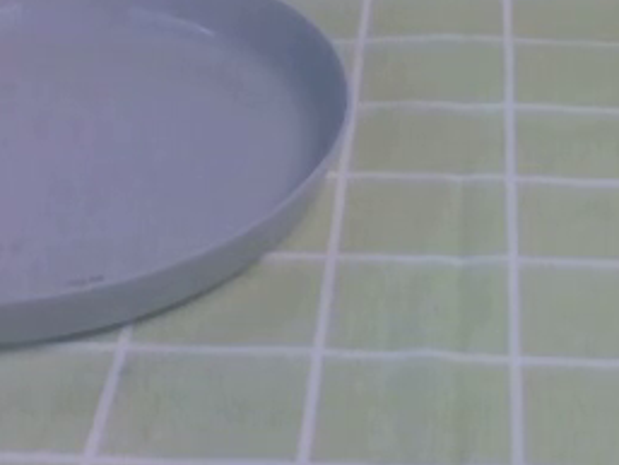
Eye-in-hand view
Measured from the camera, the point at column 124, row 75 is 46.0 cm away.
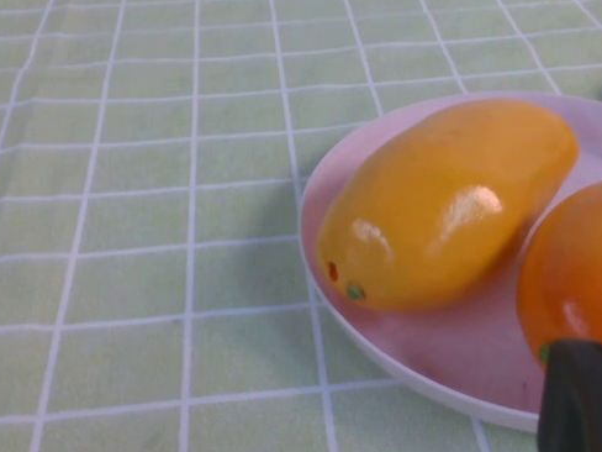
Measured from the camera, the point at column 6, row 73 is 42.9 cm away.
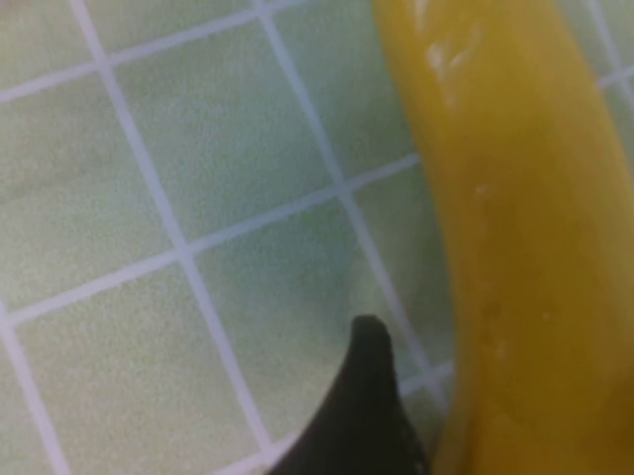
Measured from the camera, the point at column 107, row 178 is 13.4 cm away.
